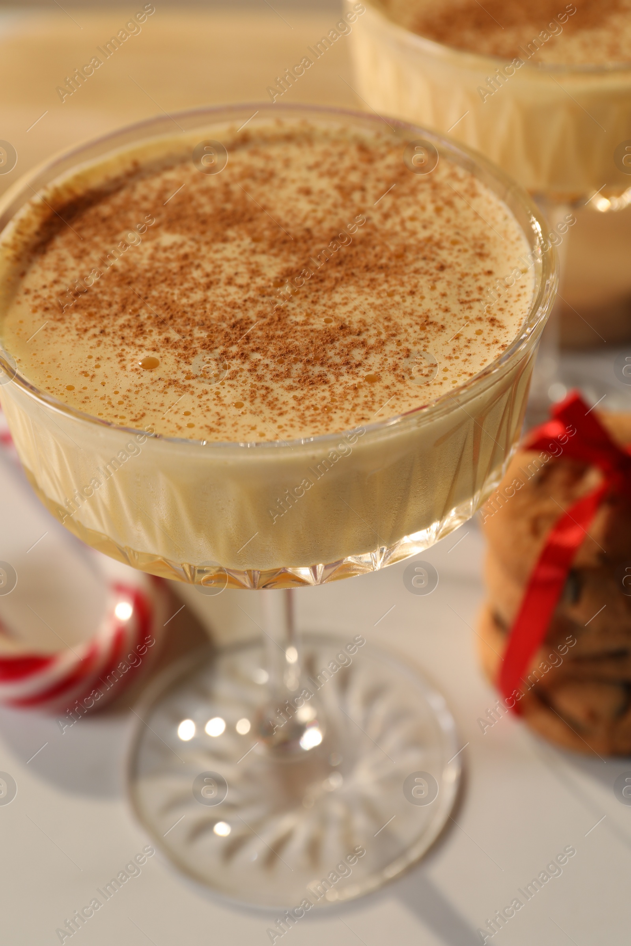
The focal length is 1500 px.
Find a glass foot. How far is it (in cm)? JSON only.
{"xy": [302, 794], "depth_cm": 30.4}
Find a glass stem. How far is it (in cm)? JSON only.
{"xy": [285, 684], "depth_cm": 30.8}
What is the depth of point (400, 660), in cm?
32.0
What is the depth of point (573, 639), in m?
0.286
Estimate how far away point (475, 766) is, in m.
0.298
